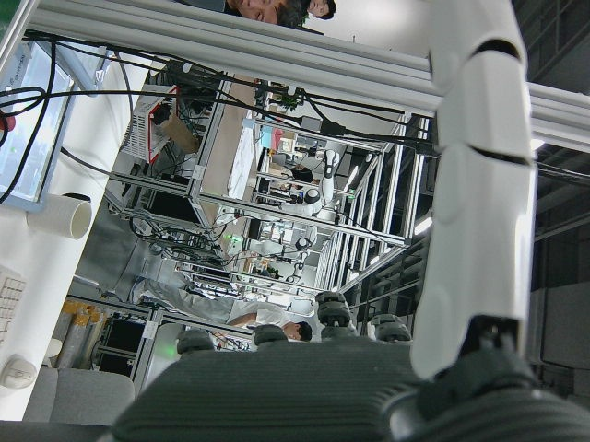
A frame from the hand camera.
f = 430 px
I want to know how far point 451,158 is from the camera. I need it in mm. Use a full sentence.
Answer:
From the lens, point 451,158 is about 113 millimeters away.
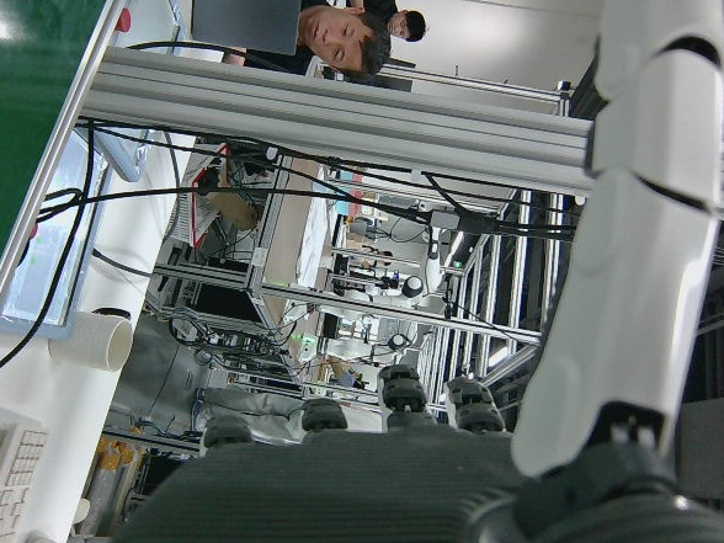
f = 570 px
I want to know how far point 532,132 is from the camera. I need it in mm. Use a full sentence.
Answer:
From the lens, point 532,132 is about 489 millimeters away.
